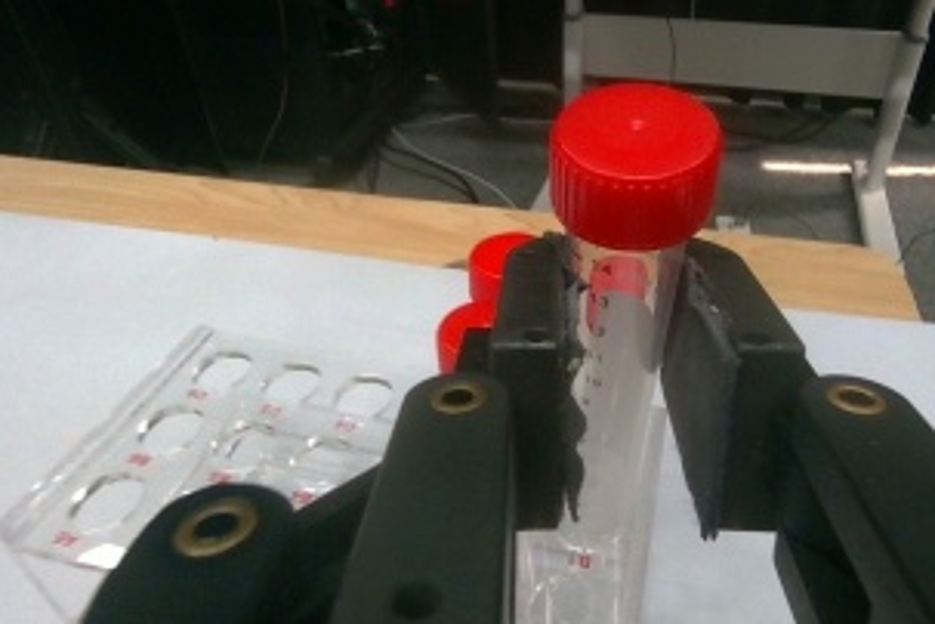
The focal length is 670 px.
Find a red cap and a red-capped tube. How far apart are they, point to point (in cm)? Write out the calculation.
Red cap: at (634, 165), depth ~ 6.6 cm
Red-capped tube: at (624, 291), depth ~ 7.5 cm
Difference across the image ~ 1.3 cm
Depth difference = 7.5 - 6.6 = 0.9 cm
Total distance = sqrt(difference across the image**2 + depth difference**2) = sqrt(1.3**2 + 0.9**2) = 1.6 cm
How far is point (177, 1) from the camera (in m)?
1.336
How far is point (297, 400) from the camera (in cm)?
19.9
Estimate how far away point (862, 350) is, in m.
0.311
